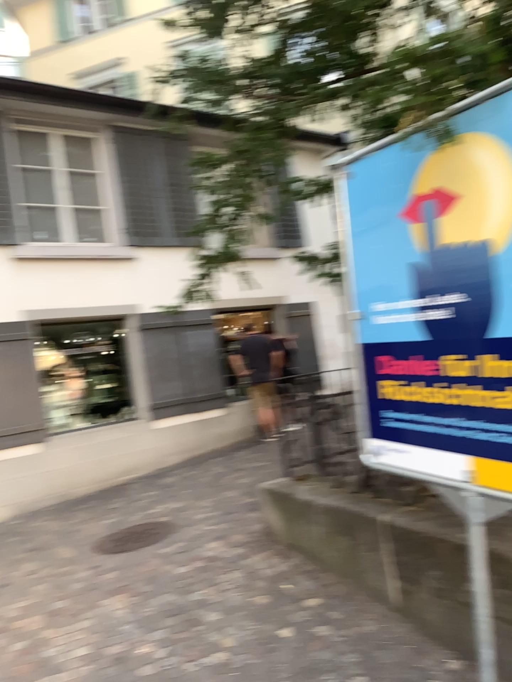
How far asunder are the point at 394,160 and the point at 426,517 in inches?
73.9

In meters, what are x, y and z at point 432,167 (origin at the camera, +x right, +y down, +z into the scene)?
(0.60, -0.58, 1.94)

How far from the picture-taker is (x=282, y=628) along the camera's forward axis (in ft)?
10.2

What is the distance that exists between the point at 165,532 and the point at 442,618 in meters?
2.60

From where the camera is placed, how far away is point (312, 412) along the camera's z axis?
418cm

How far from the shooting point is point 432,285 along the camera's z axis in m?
1.99

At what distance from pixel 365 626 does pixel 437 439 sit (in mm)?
1534

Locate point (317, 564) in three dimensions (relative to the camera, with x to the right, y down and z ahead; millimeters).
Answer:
(403, 1510, 3812)

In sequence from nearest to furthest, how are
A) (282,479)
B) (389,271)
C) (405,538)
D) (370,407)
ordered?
(389,271)
(370,407)
(405,538)
(282,479)

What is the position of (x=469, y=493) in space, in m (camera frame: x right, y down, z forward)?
(0.71, 0.52, 1.92)

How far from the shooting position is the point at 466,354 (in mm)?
1884

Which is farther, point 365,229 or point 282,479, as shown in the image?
point 282,479

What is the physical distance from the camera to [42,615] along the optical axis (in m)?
3.63

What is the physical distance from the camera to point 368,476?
12.4ft

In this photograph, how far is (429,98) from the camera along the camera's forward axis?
5.66 feet

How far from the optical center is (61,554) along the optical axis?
4.73 metres

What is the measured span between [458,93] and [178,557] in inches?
144

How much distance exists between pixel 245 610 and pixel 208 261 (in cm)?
207

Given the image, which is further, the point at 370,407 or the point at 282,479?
the point at 282,479

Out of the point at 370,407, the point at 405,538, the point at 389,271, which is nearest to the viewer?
the point at 389,271

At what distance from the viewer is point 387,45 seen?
3422 mm

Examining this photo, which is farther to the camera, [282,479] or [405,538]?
[282,479]

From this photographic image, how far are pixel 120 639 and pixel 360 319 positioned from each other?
7.59 ft
